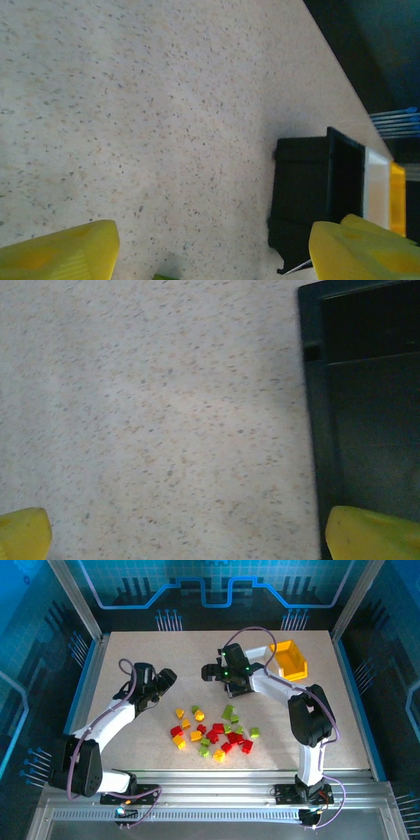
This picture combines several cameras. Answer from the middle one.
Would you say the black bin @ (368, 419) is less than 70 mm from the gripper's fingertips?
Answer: no
